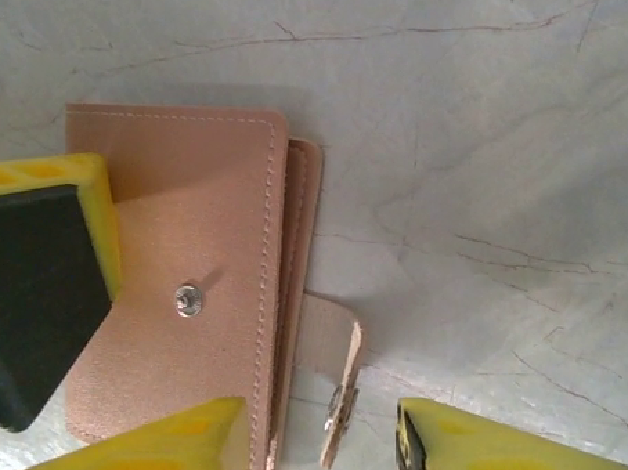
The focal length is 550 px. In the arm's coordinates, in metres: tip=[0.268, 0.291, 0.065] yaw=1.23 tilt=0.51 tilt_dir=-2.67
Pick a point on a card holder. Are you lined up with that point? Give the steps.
Card holder: pixel (204, 232)
Going straight down, the gripper lands at: (396, 333)
Offset right in the picture ≈ -0.051 m
Offset up in the picture ≈ 0.025 m
Picture right, in the arm's axes = (cos(yaw), sin(yaw)) = (cos(1.23), sin(1.23)) = (0.334, 0.942)
Picture up, in the arm's axes = (-sin(yaw), cos(yaw)) = (-0.942, 0.334)
Move = offset right · picture right + offset up · picture up = -0.051 · (0.334, 0.942) + 0.025 · (-0.942, 0.334) = (-0.041, -0.040) m
Target = tip + move = (0.268, 0.291) + (-0.041, -0.040) = (0.227, 0.251) m
Length of the move = √((-0.041)² + (-0.040)²) = 0.057 m
Lined up (within 0.02 m)? 0.057 ≥ 0.02, so no
